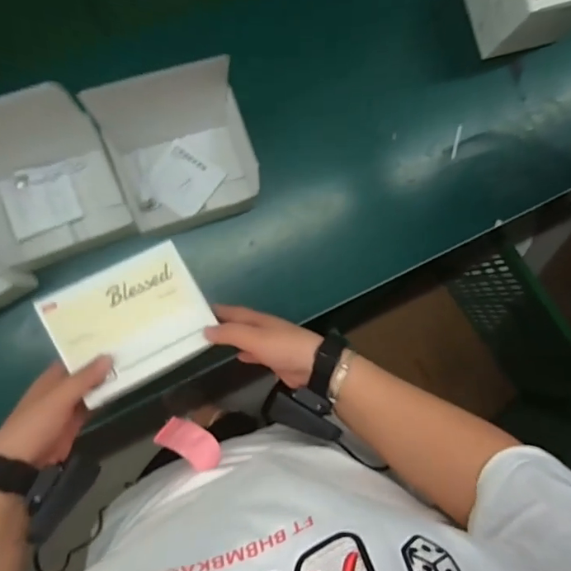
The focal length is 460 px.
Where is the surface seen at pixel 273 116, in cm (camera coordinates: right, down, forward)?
(-1.5, -26.3, 72.3)

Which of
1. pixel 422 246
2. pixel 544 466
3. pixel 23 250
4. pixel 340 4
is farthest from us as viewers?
pixel 422 246

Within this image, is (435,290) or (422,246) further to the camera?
(435,290)

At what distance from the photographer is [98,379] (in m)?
0.46

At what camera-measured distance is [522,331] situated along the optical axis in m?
1.19

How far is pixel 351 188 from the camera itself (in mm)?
744

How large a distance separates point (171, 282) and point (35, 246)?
23.3cm

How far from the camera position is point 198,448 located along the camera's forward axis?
0.44 meters

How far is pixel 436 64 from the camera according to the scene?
0.69 metres

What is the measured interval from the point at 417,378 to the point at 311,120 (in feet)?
3.19

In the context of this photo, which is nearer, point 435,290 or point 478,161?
point 478,161

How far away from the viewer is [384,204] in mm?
742

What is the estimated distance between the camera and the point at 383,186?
0.73 meters

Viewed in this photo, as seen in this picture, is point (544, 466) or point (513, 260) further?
point (513, 260)

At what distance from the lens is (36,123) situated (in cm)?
48.8

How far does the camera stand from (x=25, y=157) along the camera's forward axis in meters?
0.56

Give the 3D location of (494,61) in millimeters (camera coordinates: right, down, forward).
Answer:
(326, -347, 690)

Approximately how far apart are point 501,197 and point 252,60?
1.477 ft

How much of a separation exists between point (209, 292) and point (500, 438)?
1.346 ft

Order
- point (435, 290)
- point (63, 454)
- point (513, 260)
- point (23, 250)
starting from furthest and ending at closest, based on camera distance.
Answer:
point (435, 290), point (513, 260), point (23, 250), point (63, 454)

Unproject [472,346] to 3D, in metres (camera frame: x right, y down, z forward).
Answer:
(0.585, 0.187, 1.385)

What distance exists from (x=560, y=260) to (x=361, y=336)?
0.64 meters

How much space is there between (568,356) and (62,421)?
1098 mm
